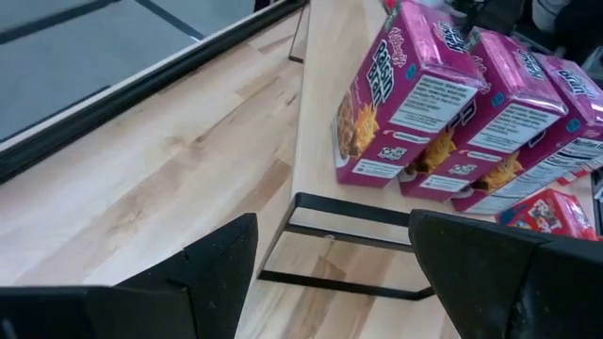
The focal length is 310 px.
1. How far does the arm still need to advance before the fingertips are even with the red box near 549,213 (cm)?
24.2 centimeters
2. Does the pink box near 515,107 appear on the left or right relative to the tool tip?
Right
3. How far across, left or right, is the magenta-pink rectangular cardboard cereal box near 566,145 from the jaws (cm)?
Right by 15.5 centimeters
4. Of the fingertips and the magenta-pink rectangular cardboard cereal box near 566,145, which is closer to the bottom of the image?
The fingertips
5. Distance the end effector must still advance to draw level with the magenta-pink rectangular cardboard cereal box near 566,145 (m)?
0.088 meters
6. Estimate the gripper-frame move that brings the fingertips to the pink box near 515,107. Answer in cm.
Right by 11.4 centimeters, up by 3.0 centimeters and forward by 8.4 centimeters
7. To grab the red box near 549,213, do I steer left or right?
Right
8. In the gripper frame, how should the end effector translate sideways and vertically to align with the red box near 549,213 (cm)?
Right by 29.6 centimeters and down by 12.2 centimeters
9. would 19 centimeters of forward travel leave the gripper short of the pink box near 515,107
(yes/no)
No
